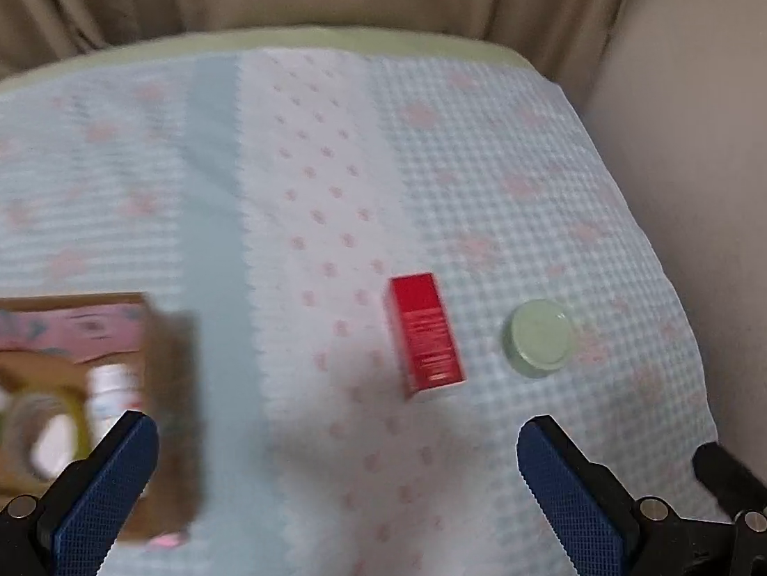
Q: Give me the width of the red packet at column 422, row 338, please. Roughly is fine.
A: about 48 millimeters
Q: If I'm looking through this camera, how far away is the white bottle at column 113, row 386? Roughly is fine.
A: about 298 millimeters
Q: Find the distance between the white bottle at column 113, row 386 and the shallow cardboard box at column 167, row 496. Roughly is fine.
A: about 99 millimeters
